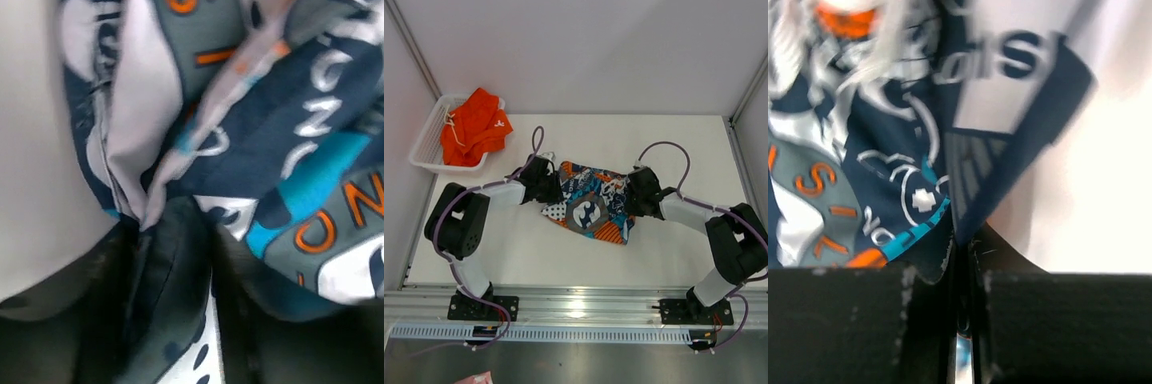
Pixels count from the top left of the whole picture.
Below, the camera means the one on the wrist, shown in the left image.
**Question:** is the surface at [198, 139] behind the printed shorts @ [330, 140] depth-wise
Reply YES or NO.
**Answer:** NO.

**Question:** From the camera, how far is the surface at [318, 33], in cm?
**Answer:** 12.2 centimeters, roughly.

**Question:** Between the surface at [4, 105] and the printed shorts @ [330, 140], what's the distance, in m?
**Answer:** Close to 0.117 meters.

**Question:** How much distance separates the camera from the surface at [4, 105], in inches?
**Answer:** 4.5 inches from the camera.

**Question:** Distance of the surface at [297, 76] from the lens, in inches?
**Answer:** 4.8 inches from the camera.

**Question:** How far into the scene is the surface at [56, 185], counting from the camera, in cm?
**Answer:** About 12.7 centimeters from the camera.

